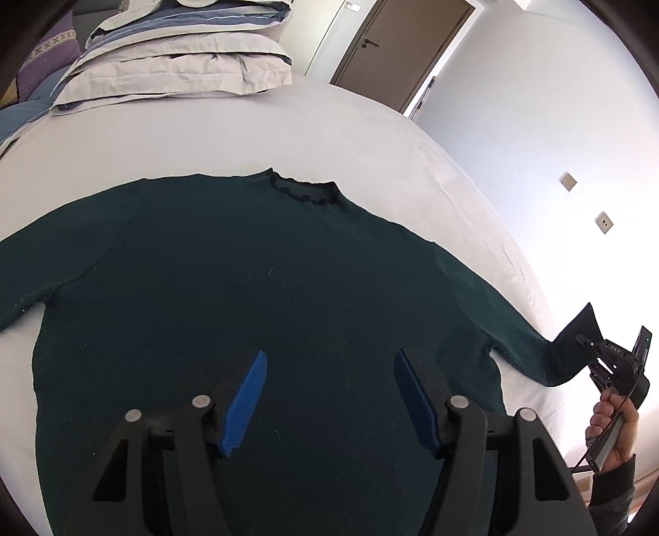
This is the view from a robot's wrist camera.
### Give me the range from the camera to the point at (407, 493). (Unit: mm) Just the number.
143

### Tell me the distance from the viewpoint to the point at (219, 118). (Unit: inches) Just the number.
14.6

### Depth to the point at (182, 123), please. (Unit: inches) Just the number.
12.8

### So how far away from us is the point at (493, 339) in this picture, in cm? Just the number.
28.4

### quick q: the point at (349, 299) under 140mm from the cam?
no

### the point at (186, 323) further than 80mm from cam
yes

